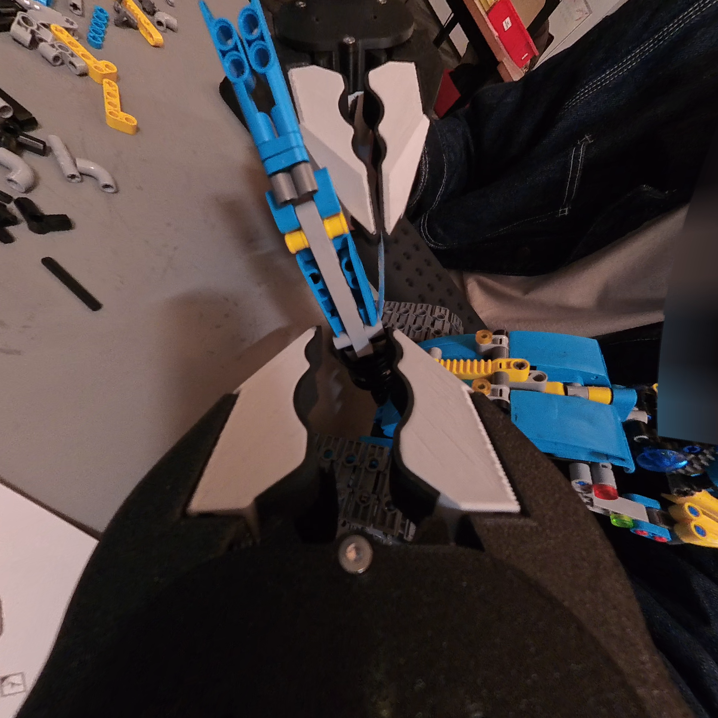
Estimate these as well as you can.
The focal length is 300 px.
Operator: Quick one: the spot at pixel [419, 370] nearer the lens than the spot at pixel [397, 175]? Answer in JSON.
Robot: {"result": true}
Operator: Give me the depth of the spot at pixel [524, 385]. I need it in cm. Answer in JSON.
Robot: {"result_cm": 14.1}
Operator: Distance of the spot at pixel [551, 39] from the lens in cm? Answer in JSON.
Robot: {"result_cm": 304.2}
